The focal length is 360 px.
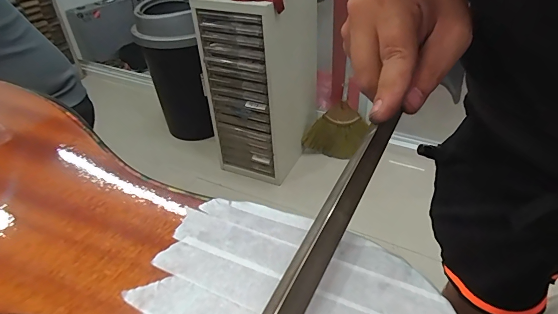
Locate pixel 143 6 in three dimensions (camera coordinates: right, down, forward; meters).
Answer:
(-0.569, -0.637, 1.535)

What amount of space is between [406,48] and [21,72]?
2.796 feet

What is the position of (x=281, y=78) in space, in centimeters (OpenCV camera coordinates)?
(1.0, -27.7, 126.3)

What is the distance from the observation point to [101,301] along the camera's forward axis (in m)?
0.14

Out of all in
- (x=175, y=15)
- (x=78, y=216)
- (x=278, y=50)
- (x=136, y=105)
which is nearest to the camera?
(x=78, y=216)

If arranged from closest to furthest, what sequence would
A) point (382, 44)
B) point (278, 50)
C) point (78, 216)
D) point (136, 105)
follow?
point (78, 216), point (382, 44), point (278, 50), point (136, 105)

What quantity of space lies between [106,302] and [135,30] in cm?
157.9

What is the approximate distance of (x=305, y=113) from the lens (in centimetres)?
156.0

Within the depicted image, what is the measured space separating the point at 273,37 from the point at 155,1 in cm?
76.6

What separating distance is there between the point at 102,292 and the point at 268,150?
1250 mm

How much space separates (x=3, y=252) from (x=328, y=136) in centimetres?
147.4

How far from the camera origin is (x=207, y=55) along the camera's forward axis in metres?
1.28

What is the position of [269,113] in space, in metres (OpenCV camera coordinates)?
(-0.033, -0.158, 1.306)

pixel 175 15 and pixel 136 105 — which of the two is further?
pixel 136 105

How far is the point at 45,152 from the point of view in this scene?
8.72 inches

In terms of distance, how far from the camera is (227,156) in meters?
1.50

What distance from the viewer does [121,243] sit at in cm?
16.6

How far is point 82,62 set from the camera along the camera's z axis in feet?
7.99

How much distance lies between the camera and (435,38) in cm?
21.5

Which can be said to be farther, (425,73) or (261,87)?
(261,87)

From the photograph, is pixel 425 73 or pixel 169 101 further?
pixel 169 101

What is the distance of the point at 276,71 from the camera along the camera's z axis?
1.22 metres

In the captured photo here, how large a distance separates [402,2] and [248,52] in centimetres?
104.3
